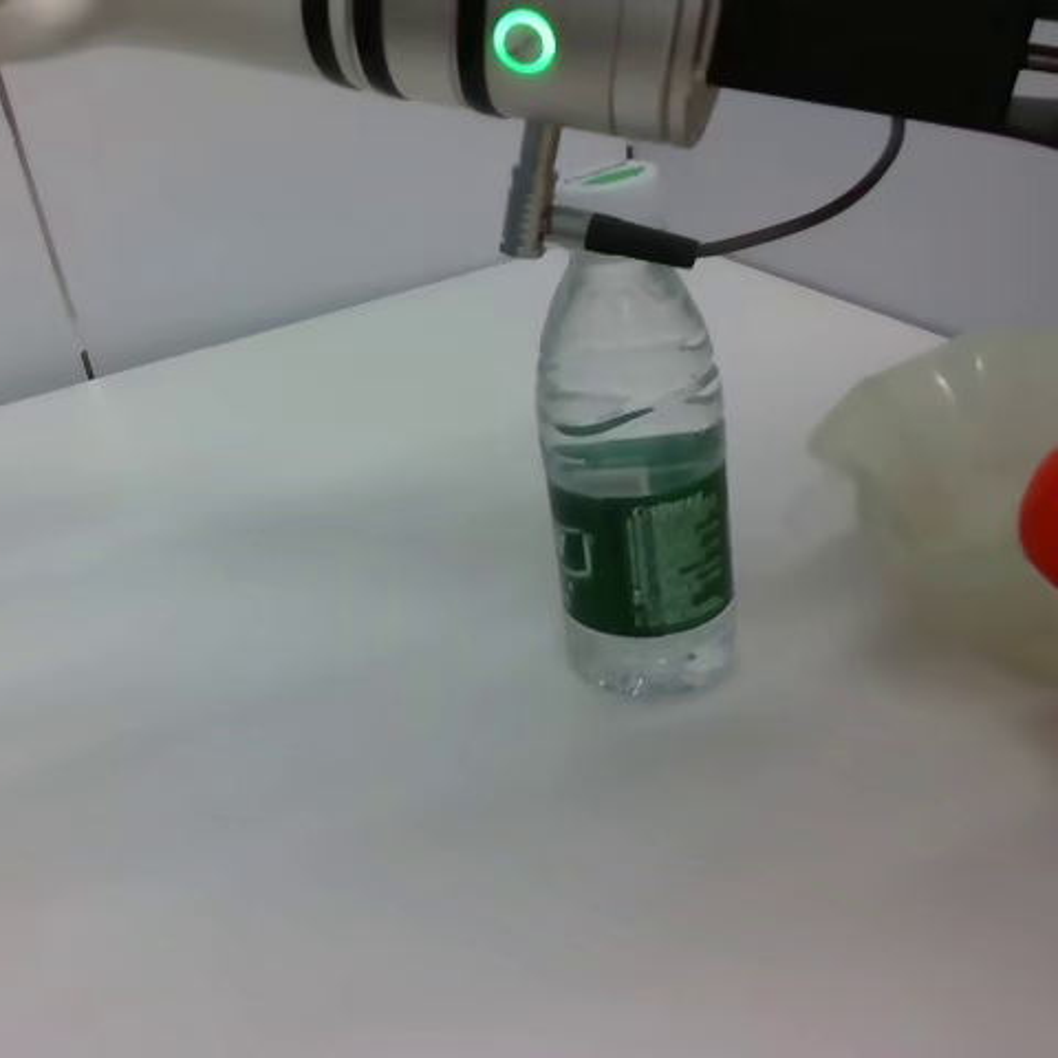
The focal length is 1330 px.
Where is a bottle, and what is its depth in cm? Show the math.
Pixel: (629, 375)
Endpoints: (549, 478), (727, 468)
Apparent size = sqrt((727 - 549)^2 + (478 - 468)^2) = 178 px
True size: about 5.7 cm
Distance = focal length * true size / apparent size = 1330 * 5.7 / 178 = 42.6 cm
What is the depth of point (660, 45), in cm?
32.9
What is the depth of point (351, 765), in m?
0.46
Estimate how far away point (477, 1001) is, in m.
0.36
